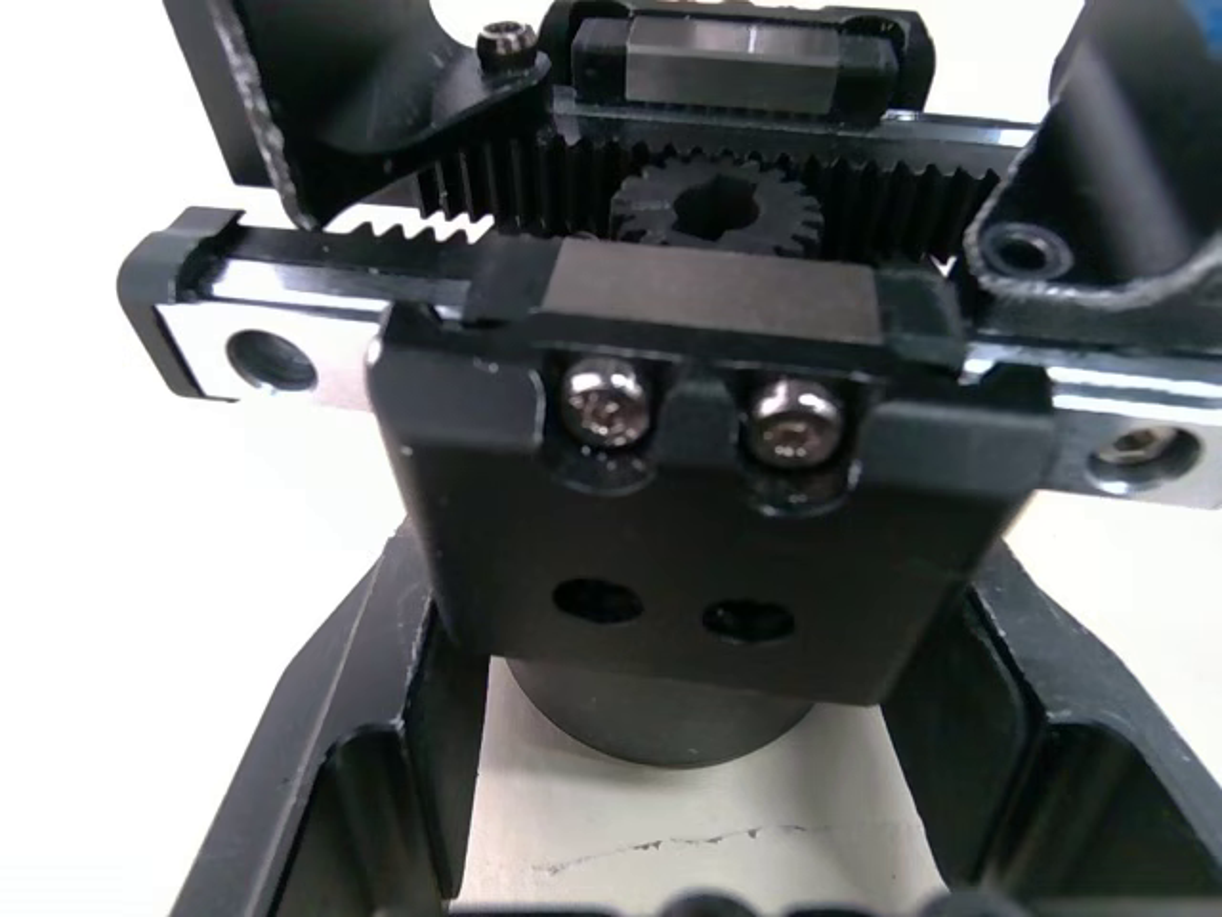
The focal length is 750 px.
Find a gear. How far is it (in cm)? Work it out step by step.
Pixel: (697, 201)
Edge pixels: (616, 195), (821, 213)
Size in pixels = √((821 − 616)² + (213 − 195)²) = 206 px
Actual size ≈ 1.6 cm
Distance = focal length × actual size ÷ size in pixels = 750 × 1.6 ÷ 206 = 5.8 cm
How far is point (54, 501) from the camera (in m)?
0.110
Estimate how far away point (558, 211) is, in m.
0.070
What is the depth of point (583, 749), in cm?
9.2
